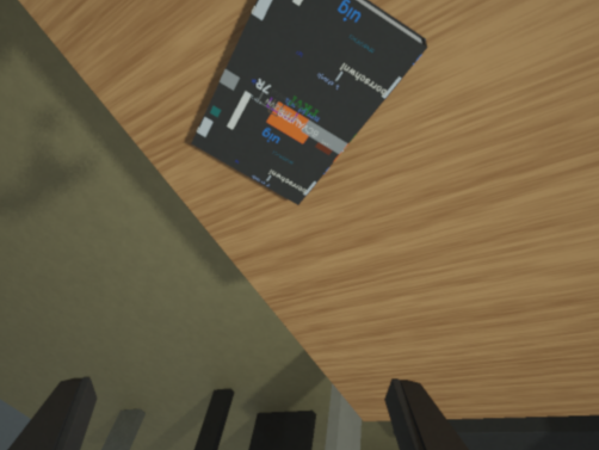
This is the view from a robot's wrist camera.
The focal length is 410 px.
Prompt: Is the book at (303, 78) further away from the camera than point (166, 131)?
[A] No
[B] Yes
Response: A

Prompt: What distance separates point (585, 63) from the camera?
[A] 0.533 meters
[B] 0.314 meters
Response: B

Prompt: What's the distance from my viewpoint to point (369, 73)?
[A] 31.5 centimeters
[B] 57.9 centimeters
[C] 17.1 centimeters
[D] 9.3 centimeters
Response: A

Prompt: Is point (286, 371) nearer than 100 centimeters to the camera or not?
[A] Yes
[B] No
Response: B

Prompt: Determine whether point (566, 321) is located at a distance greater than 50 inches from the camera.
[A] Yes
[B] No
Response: B

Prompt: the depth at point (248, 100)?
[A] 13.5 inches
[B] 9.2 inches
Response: A

